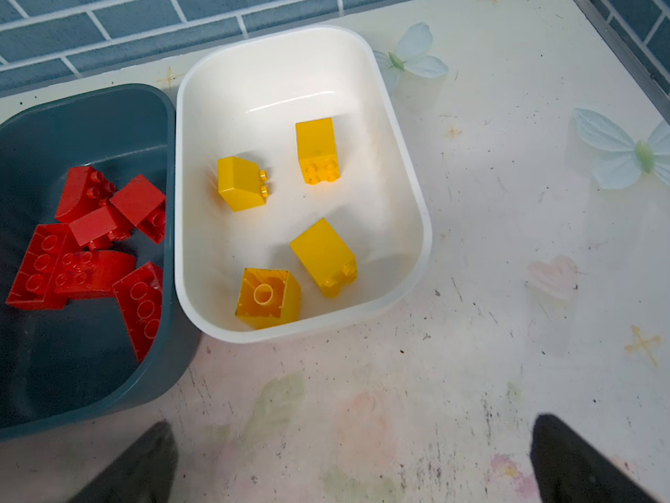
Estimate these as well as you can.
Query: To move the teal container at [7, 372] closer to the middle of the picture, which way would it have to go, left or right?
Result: right
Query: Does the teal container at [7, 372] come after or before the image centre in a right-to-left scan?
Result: after
